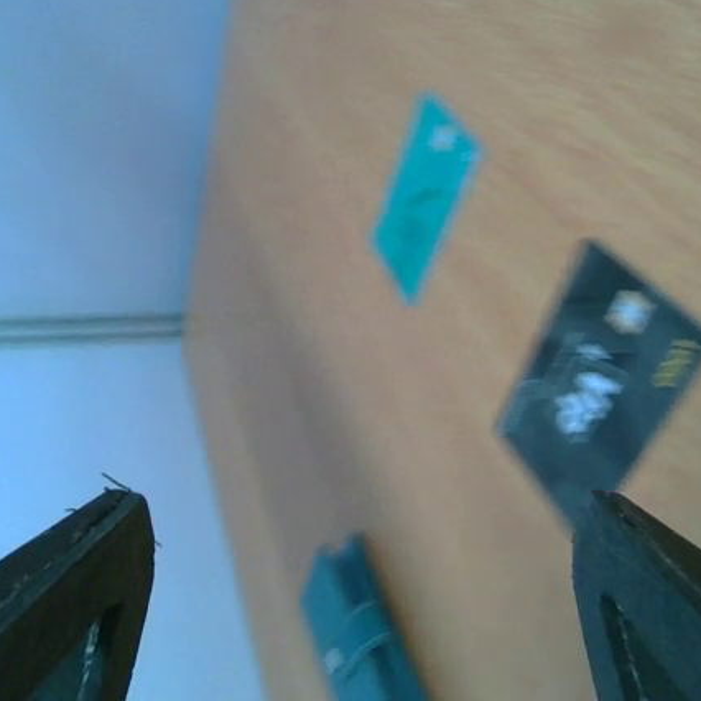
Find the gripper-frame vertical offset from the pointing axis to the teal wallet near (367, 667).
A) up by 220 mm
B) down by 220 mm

B

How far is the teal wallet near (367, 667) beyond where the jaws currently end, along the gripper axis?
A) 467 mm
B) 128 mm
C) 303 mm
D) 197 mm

B

